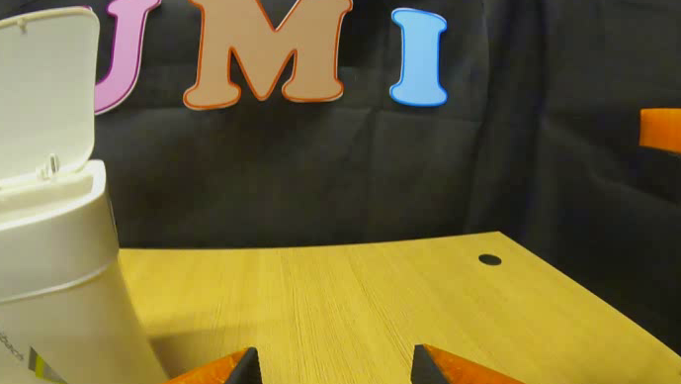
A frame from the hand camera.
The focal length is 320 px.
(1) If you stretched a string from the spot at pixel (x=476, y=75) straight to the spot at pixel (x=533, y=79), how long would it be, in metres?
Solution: 0.173 metres.
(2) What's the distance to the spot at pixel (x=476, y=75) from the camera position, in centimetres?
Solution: 65.3 centimetres.
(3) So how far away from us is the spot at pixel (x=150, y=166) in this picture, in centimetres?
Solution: 54.9 centimetres.
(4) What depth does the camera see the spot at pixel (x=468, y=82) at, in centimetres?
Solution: 66.8 centimetres.
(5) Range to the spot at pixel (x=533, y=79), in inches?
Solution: 25.6 inches.
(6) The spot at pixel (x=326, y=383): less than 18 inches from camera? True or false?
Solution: True.
